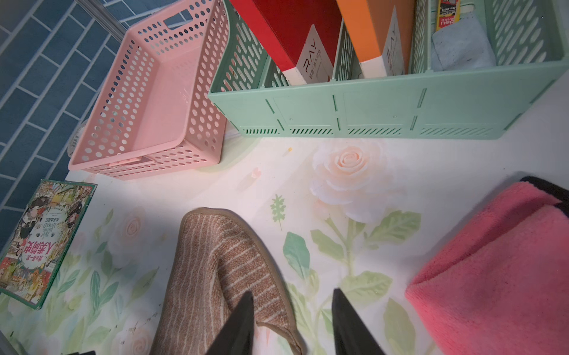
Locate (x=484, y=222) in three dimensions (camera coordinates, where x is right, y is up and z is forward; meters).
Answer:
(0.185, -0.034, 0.186)

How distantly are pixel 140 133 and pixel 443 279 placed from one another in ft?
1.853

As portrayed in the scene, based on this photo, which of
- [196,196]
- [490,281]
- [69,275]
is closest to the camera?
[490,281]

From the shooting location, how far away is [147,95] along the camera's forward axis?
18.47 inches

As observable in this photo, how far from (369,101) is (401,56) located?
65mm

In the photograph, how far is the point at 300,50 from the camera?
0.209 meters

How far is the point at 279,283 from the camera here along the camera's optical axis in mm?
239

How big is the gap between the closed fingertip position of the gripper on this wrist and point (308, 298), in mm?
148

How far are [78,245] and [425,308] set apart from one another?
57.4 centimetres

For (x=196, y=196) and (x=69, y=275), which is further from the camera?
(x=69, y=275)

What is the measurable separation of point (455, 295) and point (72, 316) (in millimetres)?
547

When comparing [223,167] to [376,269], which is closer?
[376,269]

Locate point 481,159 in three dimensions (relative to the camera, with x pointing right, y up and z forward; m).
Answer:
(0.207, 0.024, 0.212)

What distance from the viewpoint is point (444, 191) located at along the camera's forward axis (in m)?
0.214

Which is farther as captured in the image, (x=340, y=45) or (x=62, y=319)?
(x=62, y=319)

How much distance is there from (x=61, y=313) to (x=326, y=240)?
476mm

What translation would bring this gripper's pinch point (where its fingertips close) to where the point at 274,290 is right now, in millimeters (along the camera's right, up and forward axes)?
(-15, -69, 142)

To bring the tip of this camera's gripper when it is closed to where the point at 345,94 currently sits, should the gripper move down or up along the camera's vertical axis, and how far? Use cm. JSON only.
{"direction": "up", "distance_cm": 13.6}

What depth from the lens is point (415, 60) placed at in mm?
221

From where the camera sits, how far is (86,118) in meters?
0.576

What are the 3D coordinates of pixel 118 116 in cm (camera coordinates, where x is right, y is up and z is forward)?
(-34.4, 12.7, 40.7)

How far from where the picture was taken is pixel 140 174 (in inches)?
14.50

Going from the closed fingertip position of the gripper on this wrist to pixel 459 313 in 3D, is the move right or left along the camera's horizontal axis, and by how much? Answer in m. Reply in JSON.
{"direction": "right", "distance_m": 0.142}

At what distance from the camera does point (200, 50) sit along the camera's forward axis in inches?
12.21

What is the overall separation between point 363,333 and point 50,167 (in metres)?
0.791

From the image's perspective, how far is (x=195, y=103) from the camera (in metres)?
0.284

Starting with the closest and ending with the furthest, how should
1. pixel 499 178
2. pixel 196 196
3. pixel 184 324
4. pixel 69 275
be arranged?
pixel 499 178
pixel 184 324
pixel 196 196
pixel 69 275
